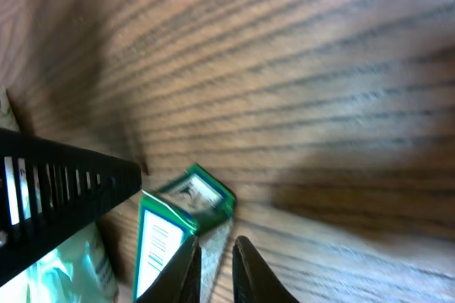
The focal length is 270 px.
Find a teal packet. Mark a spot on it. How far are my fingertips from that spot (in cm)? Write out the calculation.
Where the fingertips would meet: pixel (214, 250), depth: about 9.5 cm
Teal packet: pixel (186, 209), depth: about 10.6 cm
Forward = object depth - fingertip depth = 10.6 - 9.5 = 1.1 cm
Right of the fingertips: about -1.1 cm
Down from the fingertips: about -1.2 cm
Total distance = sqrt(forward^2 + right^2 + down^2) = sqrt(1.1^2 + (-1.1)^2 + (-1.2)^2) = 2.0 cm
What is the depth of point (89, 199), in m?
0.122
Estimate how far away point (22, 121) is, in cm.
23.3
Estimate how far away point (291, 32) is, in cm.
8.9
